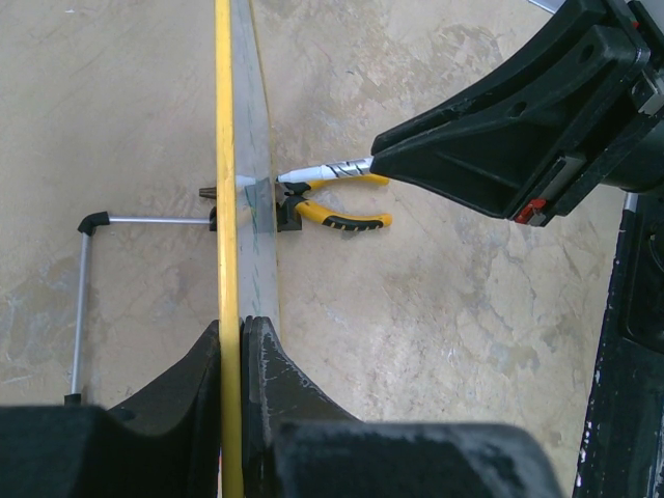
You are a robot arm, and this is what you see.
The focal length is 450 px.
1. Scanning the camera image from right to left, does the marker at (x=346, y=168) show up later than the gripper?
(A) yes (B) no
B
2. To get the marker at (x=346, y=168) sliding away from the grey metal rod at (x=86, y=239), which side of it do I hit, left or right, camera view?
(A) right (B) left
B
